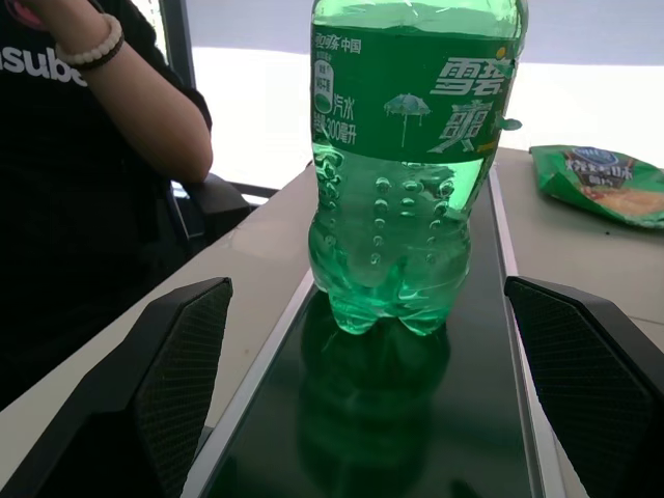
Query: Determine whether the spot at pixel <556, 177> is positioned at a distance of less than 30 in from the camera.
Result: yes
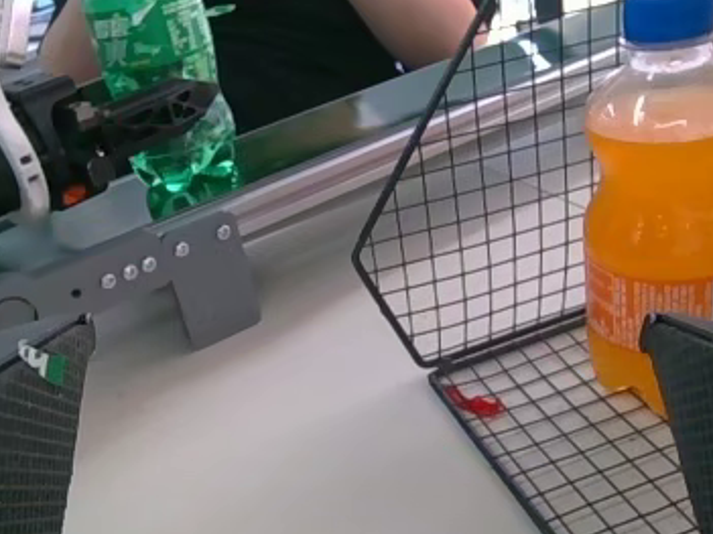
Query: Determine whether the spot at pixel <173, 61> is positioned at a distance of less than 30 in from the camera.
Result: yes
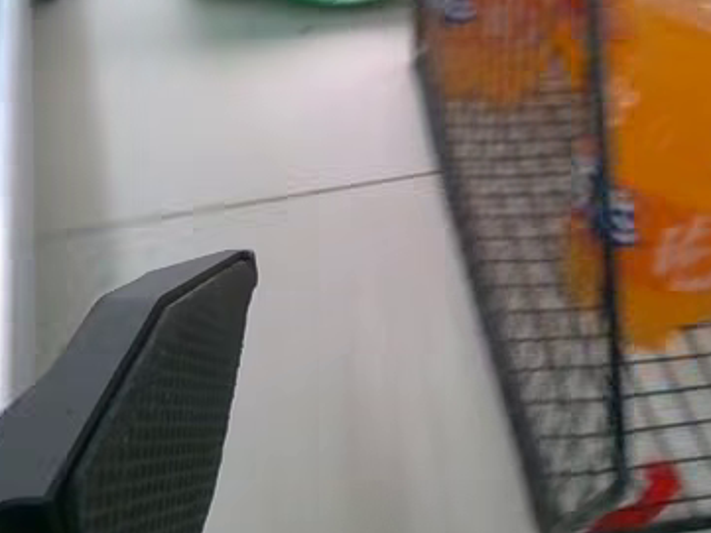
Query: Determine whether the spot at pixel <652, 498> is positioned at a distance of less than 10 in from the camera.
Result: yes
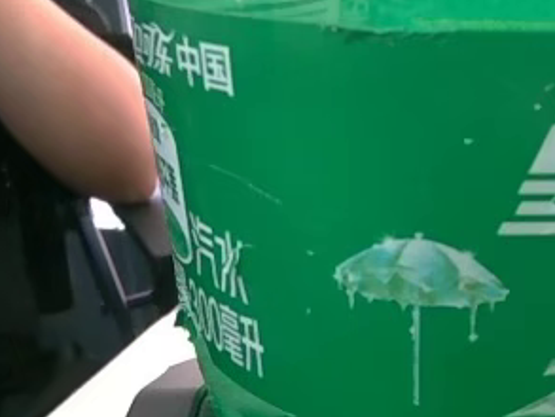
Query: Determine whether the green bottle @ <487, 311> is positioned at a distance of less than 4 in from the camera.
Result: yes
